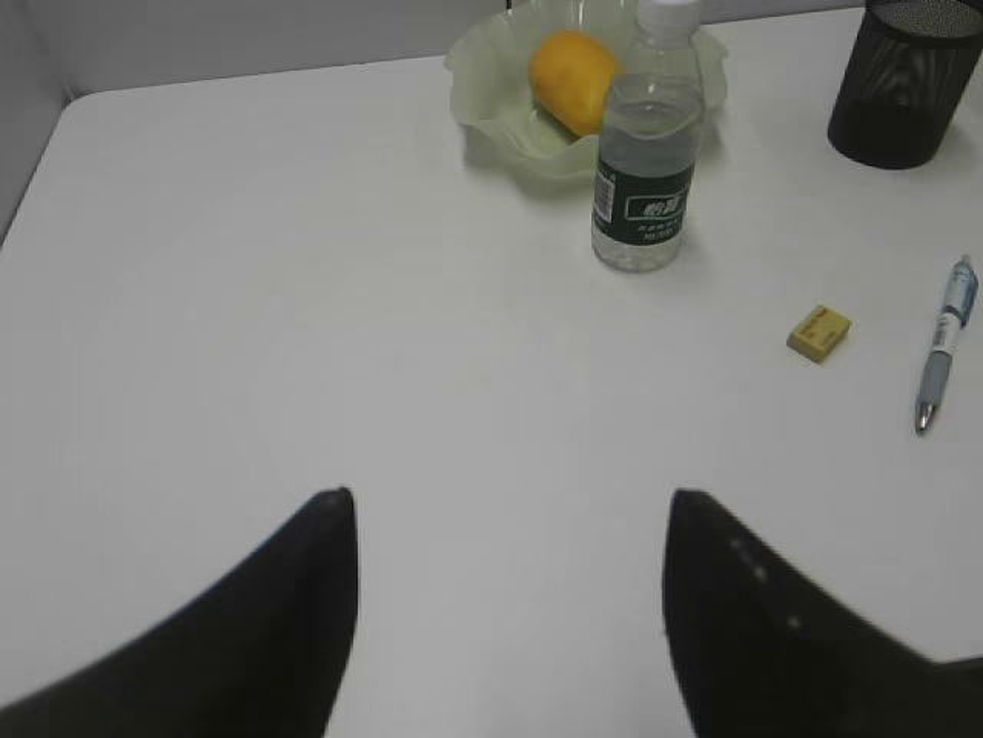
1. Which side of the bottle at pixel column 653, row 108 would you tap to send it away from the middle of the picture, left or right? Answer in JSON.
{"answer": "left"}
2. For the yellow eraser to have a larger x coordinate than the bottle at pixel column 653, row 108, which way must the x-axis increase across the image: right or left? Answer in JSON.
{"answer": "right"}
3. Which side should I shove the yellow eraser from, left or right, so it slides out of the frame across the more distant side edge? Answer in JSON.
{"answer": "right"}
